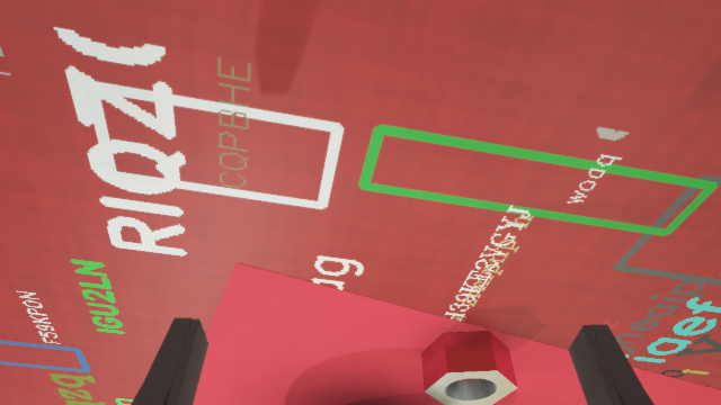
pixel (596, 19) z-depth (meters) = 0.101
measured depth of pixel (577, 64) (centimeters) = 10.8
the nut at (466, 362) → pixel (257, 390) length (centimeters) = 11.0
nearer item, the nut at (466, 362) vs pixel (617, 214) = pixel (617, 214)
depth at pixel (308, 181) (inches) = 5.3
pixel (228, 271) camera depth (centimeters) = 16.6
